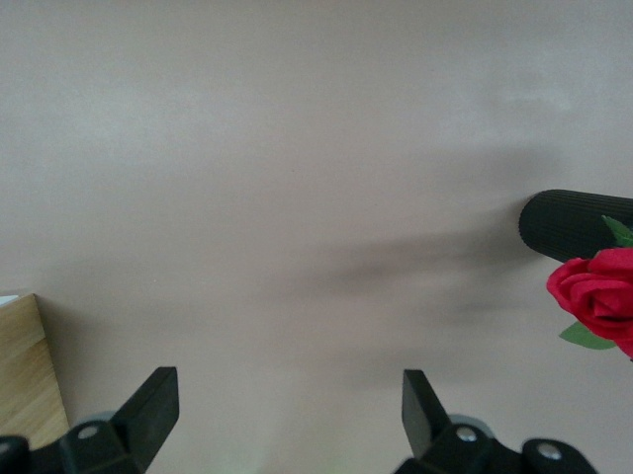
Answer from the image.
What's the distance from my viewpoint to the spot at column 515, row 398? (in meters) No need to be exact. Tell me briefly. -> In this image, the depth of the spot at column 515, row 398 is roughly 0.64 m.
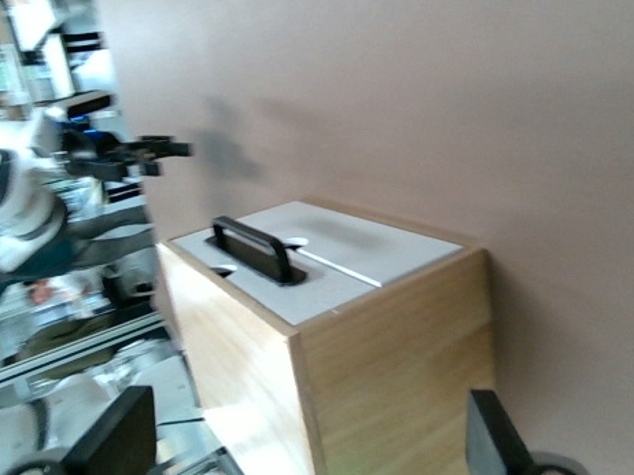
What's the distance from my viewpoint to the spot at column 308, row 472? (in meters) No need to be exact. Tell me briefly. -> In this image, the depth of the spot at column 308, row 472 is roughly 0.43 m.
